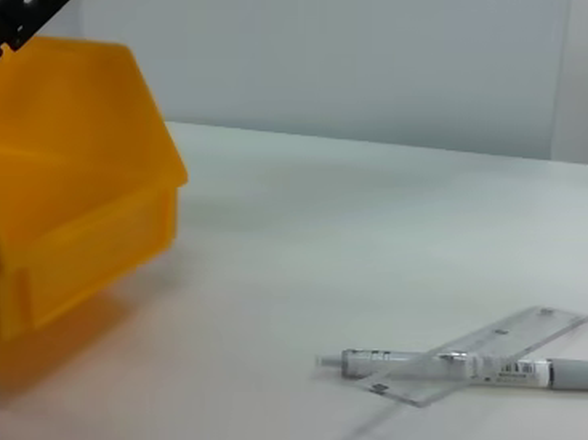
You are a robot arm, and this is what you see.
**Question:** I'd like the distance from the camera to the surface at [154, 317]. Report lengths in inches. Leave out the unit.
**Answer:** 18.2

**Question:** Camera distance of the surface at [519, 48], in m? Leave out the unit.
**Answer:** 0.775

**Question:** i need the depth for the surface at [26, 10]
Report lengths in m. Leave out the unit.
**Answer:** 0.458

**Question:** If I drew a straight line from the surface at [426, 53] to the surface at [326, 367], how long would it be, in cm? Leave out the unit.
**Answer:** 42.2

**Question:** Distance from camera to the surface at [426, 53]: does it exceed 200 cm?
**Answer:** no

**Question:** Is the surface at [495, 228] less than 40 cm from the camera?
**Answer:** no

